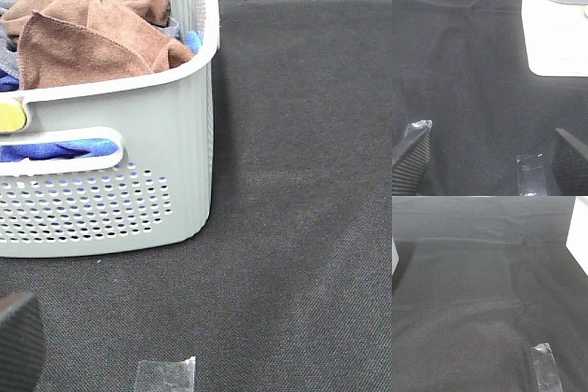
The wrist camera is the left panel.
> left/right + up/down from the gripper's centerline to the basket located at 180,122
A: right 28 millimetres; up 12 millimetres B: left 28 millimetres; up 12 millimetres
B
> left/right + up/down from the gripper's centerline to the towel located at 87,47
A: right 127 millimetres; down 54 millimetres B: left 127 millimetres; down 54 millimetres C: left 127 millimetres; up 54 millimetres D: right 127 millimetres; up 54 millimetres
C
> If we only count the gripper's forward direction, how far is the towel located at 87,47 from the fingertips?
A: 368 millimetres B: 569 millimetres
A
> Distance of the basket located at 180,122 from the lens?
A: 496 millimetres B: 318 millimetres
B
